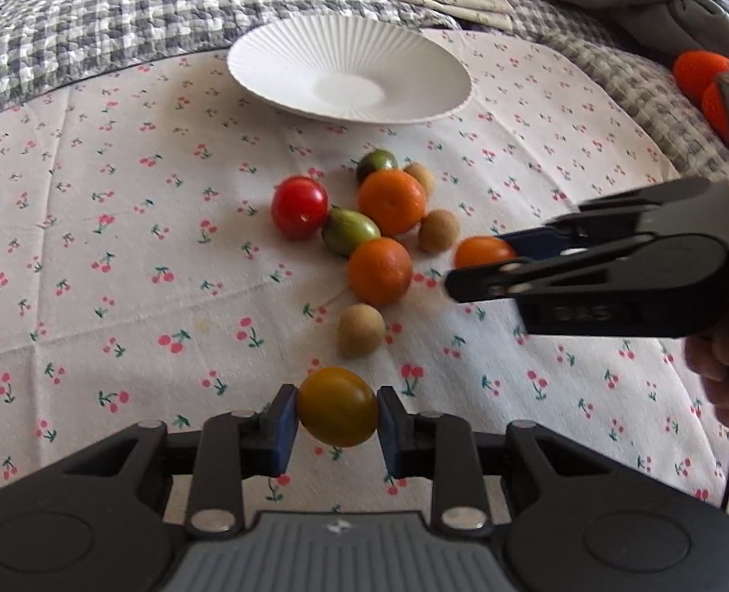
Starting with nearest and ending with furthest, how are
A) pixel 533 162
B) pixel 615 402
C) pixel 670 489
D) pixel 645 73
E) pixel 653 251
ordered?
pixel 670 489 → pixel 653 251 → pixel 615 402 → pixel 533 162 → pixel 645 73

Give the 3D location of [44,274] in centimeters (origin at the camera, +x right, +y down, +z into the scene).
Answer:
(-20.8, -1.4, 22.0)

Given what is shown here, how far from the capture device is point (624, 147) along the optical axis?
15.34 inches

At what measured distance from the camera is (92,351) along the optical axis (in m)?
0.201

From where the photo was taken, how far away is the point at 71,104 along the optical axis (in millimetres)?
317

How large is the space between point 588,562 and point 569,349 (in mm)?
222

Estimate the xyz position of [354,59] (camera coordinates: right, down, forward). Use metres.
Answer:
(-0.007, -0.239, 0.383)

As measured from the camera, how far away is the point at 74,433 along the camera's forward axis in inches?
6.89

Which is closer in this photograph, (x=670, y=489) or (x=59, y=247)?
(x=670, y=489)

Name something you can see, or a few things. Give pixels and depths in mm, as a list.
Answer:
- cherry-print cloth (57,283): 218 mm
- yellow-brown tomato (337,406): 139 mm

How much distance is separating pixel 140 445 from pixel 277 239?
191mm

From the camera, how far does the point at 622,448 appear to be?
211 millimetres

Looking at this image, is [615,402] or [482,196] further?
[482,196]

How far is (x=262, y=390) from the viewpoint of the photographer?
0.681 feet

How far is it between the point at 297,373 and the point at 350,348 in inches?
1.19

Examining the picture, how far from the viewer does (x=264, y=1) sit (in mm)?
393

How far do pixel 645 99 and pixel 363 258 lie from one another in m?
0.462

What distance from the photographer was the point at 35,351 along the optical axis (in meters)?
0.192
